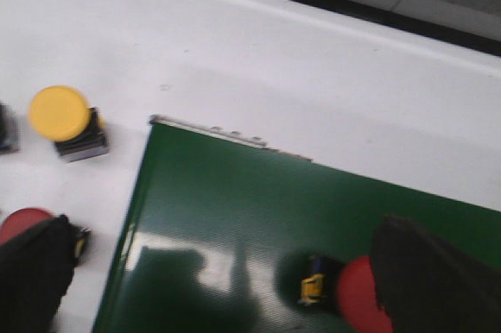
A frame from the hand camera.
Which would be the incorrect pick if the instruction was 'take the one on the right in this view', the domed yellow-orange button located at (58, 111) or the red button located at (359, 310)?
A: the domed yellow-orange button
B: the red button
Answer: A
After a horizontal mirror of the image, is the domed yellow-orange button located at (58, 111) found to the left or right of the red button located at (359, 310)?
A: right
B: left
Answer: A
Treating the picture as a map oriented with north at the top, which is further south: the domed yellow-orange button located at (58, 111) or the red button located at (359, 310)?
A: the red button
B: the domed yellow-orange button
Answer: A
